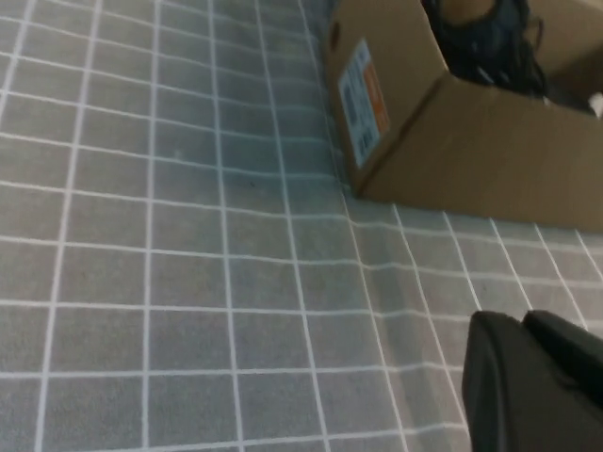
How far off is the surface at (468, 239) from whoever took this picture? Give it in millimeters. about 458 mm
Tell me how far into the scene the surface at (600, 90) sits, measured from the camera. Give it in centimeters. about 63.4 cm
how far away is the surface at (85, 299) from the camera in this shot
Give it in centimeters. about 31.2 cm
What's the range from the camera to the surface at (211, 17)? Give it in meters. about 0.519 m
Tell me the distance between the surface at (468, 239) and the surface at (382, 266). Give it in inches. about 3.7 in
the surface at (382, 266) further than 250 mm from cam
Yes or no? yes
